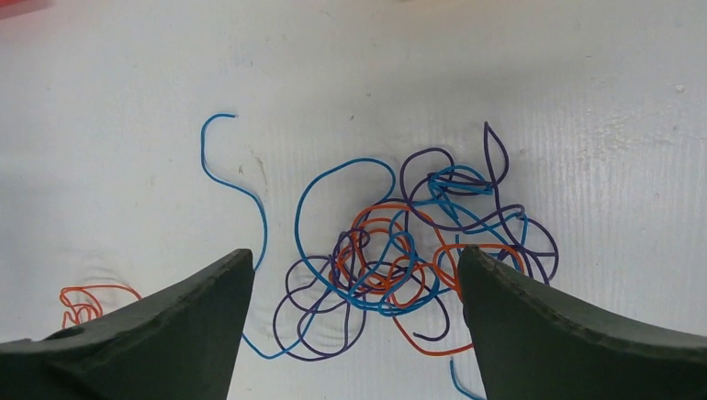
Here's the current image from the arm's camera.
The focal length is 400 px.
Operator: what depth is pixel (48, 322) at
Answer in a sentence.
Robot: Pixel (48, 322) sits about 35.4 cm away.
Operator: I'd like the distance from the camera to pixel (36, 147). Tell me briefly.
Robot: About 33.0 cm.
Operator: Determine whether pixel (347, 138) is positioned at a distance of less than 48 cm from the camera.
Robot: Yes
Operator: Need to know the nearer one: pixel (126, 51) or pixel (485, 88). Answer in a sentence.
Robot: That would be pixel (485, 88).
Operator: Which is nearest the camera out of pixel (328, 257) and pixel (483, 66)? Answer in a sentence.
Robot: Pixel (483, 66) is closer.
